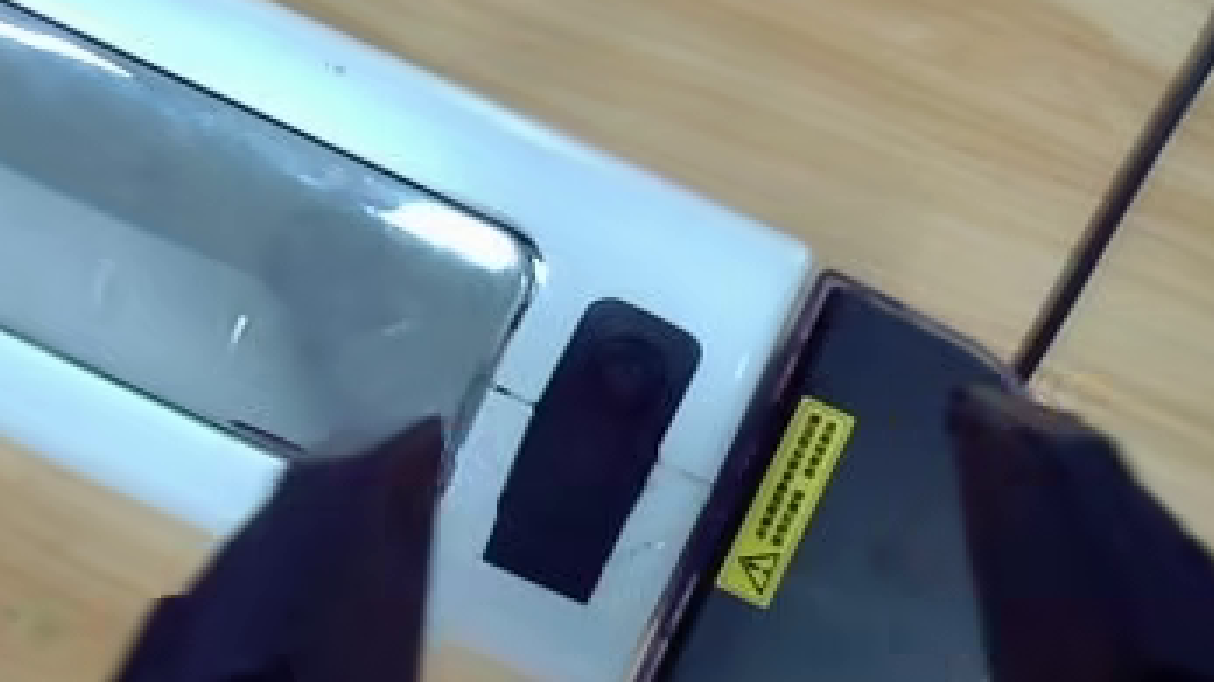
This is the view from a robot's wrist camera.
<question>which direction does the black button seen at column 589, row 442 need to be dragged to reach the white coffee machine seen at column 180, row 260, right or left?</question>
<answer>Left</answer>
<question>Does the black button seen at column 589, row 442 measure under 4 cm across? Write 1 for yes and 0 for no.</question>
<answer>1</answer>
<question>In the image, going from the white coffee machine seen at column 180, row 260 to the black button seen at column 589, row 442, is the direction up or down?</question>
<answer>Down</answer>
